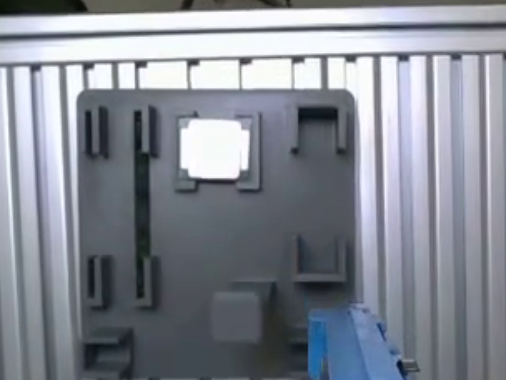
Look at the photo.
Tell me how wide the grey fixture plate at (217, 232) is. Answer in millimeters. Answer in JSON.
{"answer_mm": 207}

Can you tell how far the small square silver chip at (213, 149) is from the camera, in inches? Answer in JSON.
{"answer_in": 18.9}

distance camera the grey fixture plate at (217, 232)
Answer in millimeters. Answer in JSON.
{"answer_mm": 491}

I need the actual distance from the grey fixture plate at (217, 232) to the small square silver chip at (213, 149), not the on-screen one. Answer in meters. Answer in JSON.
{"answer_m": 0.061}

